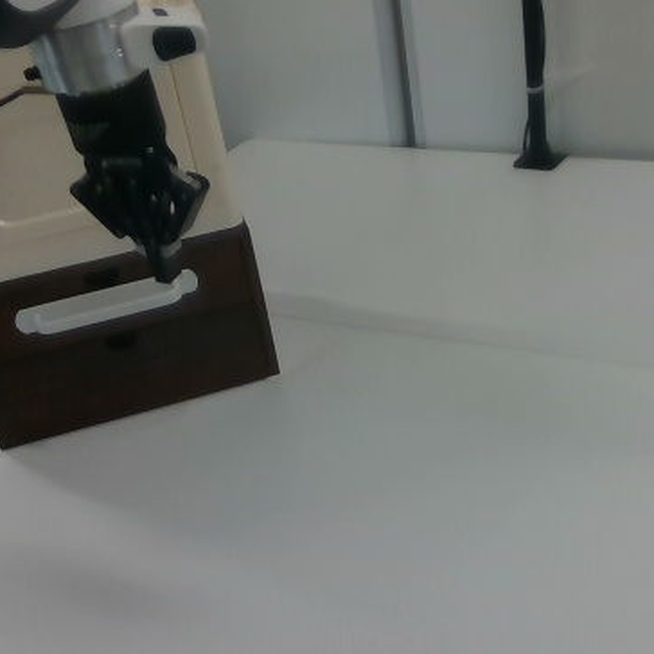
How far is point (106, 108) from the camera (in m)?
0.831
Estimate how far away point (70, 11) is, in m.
0.781
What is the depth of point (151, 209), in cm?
89.8
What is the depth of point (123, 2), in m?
0.807
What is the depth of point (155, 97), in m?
0.862
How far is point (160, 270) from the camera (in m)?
0.940
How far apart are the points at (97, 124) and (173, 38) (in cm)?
8.8
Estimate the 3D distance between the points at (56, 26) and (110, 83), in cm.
5.9
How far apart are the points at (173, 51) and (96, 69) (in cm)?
6.1
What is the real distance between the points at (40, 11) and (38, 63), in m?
0.102
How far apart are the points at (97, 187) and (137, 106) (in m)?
0.106
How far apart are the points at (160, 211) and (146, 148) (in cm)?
6.2
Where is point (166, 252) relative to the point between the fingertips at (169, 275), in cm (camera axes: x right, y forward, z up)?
0.2, -2.5, 1.7
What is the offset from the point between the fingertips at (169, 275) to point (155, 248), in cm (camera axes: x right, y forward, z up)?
-0.7, -2.8, 2.0
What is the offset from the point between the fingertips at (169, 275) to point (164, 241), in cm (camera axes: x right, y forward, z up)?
0.2, -3.2, 2.6
